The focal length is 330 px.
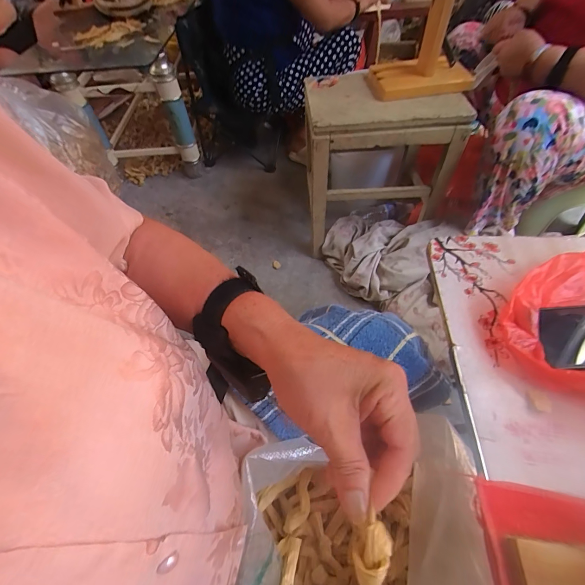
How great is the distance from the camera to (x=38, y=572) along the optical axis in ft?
0.396

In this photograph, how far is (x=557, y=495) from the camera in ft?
0.896

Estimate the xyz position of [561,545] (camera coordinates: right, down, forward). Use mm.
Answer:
(196, 185, 240)

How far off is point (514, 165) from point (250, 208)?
0.913m

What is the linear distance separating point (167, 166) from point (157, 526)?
5.362 ft

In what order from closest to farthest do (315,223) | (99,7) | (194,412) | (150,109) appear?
(194,412) → (315,223) → (99,7) → (150,109)

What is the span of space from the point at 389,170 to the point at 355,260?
0.411m

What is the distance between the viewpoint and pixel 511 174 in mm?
775

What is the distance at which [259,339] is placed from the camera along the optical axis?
21.7 centimetres

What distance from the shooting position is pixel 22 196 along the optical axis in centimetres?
15.9

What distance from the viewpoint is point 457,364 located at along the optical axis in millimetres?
350

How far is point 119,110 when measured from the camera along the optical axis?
192.2 cm

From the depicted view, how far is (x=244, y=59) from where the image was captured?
1167mm

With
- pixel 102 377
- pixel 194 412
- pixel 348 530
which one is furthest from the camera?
pixel 348 530

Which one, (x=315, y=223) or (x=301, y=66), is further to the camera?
(x=301, y=66)

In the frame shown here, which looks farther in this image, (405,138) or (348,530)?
(405,138)

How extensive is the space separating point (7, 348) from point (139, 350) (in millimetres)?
64

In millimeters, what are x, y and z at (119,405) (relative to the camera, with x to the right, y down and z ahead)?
(-83, 54, 158)

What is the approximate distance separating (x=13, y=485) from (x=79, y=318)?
2.65 inches

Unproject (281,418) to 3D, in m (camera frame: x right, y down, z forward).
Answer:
(-0.012, 0.141, 0.368)

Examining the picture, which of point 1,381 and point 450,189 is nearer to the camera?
point 1,381

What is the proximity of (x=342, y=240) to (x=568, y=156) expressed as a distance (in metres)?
0.578

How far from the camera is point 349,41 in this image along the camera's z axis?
119.8 centimetres
